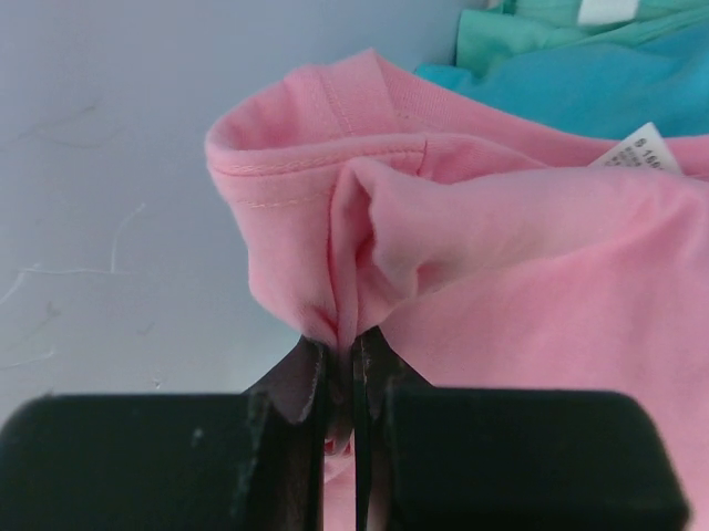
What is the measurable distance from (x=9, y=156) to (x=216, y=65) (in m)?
0.08

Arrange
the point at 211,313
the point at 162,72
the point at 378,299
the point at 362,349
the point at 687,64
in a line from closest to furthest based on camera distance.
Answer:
the point at 362,349 < the point at 378,299 < the point at 162,72 < the point at 687,64 < the point at 211,313

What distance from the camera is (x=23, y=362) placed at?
160 millimetres

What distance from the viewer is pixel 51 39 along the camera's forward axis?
12.7cm

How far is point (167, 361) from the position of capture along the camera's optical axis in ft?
0.71

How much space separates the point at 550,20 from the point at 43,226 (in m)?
0.26

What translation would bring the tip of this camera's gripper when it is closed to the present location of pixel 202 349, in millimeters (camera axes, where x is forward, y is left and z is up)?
(82, 79, -25)

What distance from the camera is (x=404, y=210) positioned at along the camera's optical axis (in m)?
0.12

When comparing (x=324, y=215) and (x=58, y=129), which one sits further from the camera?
(x=58, y=129)

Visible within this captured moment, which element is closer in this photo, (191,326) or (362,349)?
(362,349)

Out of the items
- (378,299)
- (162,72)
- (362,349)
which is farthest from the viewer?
(162,72)

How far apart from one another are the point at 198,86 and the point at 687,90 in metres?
0.19

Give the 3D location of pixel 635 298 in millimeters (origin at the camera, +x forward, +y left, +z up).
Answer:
(146, -95, -10)

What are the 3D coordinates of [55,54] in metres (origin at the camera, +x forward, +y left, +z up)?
(0.129, 0.090, 0.064)

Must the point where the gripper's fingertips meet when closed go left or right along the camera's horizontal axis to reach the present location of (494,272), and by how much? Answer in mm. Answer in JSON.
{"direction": "right", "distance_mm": 49}

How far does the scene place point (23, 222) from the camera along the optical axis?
0.14 meters

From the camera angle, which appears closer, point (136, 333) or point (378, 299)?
point (378, 299)

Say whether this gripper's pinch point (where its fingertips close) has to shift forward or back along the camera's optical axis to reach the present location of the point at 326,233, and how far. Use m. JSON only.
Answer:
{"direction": "back", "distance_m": 0.032}

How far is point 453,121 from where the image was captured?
142 mm

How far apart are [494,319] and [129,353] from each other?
15.9 centimetres

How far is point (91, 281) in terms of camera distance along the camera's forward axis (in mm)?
168

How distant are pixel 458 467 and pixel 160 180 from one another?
0.17 metres

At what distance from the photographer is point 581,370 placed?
0.15 meters

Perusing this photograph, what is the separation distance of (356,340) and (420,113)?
74 millimetres

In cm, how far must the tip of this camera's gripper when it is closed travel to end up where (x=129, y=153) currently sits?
10.0

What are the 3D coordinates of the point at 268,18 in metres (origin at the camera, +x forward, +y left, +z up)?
(0.179, 0.036, 0.104)

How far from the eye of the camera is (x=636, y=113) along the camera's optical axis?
0.18 m
